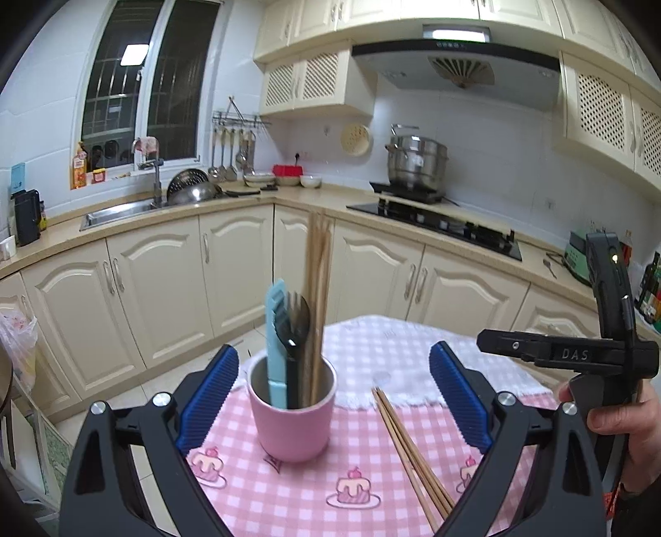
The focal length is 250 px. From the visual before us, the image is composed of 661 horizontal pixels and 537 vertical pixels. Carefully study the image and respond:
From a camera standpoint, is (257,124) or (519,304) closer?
(519,304)

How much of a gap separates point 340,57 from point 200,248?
1252mm

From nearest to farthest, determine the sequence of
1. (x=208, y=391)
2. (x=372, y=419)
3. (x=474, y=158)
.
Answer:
(x=208, y=391) → (x=372, y=419) → (x=474, y=158)

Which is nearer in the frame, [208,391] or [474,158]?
[208,391]

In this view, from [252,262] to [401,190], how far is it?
83.1 centimetres

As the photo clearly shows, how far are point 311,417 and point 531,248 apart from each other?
125.0 centimetres

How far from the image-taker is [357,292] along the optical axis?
111.7 cm

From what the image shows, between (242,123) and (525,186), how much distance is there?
5.878 ft

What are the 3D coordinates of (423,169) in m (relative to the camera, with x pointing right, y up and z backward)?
(0.391, 0.464, -0.983)

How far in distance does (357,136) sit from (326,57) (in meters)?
0.562

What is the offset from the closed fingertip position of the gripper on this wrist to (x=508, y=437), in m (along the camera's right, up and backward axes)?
(0.051, -0.012, 0.081)

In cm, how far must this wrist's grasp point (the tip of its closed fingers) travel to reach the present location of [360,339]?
31.4

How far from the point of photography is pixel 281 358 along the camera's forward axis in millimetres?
230

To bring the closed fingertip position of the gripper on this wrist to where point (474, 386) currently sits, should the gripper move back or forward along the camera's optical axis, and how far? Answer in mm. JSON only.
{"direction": "back", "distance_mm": 54}

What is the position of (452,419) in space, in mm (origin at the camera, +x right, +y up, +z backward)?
(163, -196, -280)

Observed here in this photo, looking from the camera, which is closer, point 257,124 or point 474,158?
point 474,158

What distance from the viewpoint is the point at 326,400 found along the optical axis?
0.191 metres

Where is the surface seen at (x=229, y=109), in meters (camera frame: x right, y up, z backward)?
(-0.699, 1.118, -1.334)

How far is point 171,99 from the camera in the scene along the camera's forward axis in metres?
1.068

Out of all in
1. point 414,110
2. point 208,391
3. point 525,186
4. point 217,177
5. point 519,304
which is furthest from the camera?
point 217,177

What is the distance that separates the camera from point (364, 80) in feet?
3.790

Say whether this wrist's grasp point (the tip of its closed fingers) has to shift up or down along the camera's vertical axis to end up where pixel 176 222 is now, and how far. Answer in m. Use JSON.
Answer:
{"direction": "up", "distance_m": 0.256}

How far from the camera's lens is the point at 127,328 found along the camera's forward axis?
0.816 meters

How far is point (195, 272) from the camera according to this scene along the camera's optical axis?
1.044 m

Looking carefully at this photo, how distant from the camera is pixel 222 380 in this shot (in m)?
0.095

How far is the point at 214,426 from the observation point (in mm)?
244

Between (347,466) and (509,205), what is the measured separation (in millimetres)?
1369
